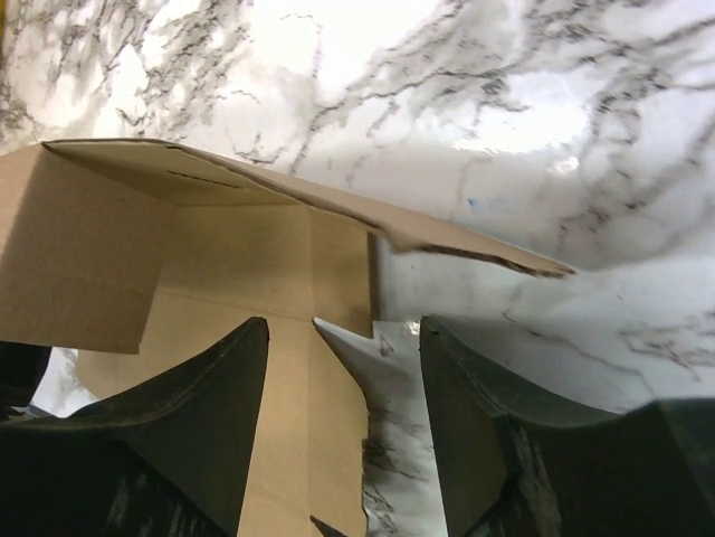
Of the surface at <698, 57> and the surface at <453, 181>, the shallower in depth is the surface at <698, 57>.
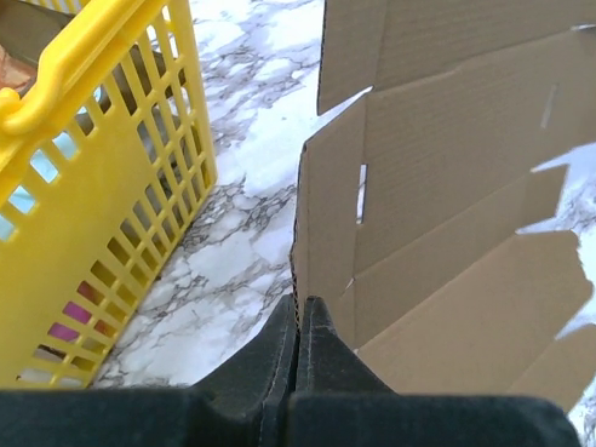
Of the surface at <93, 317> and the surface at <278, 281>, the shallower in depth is the surface at <93, 317>.
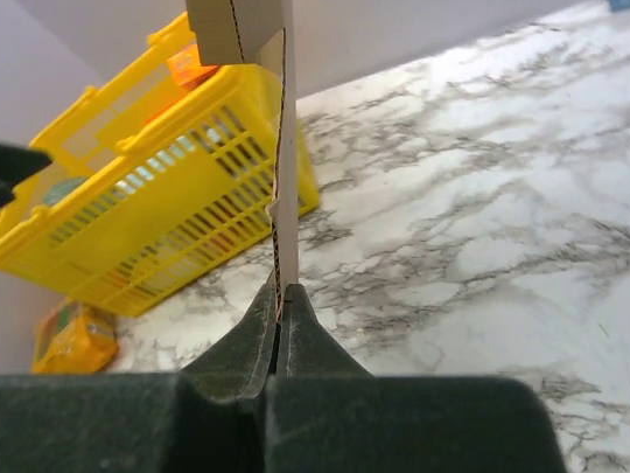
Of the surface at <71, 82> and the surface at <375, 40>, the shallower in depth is the surface at <375, 40>.
